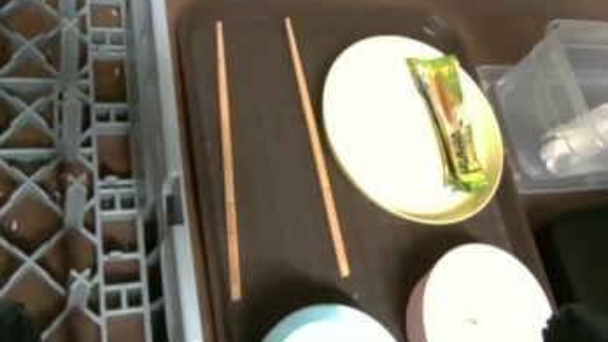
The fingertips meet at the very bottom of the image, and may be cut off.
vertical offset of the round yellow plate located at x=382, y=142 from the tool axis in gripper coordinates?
The gripper should go 159 millimeters down.
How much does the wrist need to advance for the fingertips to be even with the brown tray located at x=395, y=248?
Estimated 314 millimeters.
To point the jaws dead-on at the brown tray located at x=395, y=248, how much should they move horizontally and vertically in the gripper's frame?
Go 92 millimeters right and 220 millimeters down.
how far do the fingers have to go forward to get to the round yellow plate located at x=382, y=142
The round yellow plate: 387 millimeters.
